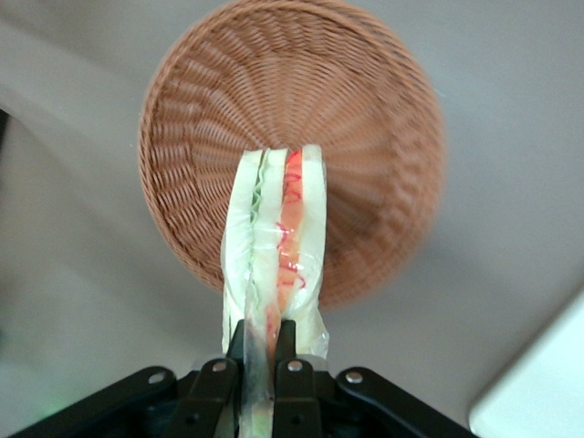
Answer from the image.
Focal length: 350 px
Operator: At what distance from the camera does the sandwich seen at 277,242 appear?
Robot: 16.4 centimeters
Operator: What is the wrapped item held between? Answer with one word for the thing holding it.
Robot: Gripper
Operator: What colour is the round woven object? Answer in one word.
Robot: Brown
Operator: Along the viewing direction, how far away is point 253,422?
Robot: 13.1 centimeters
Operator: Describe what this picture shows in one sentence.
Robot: A black gripper holds a sandwich in clear plastic wrapping above a round brown wicker basket on a pale grey surface.
